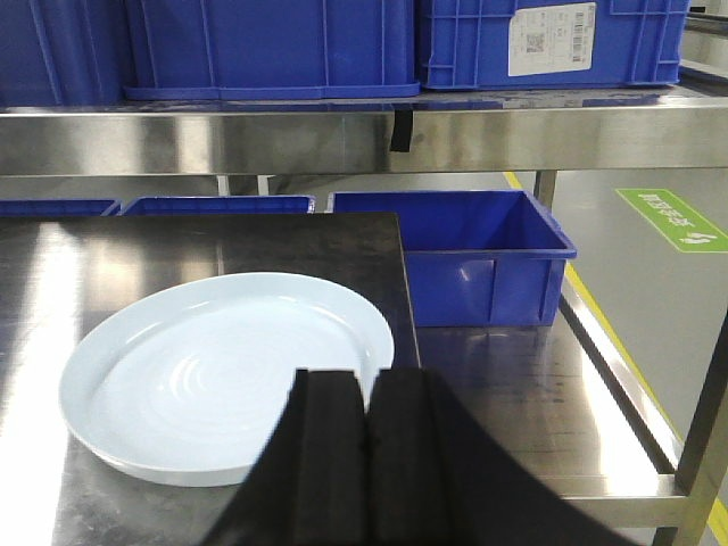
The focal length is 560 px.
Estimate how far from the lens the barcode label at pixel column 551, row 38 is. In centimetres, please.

About 63.6 centimetres

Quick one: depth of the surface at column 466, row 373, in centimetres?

About 107.4 centimetres

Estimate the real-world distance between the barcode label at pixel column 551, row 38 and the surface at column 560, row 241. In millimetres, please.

About 515 millimetres

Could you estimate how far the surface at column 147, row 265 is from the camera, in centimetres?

About 48.0 centimetres

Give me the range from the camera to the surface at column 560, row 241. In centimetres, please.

About 107.3 centimetres

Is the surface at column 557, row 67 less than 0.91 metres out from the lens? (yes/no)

Yes

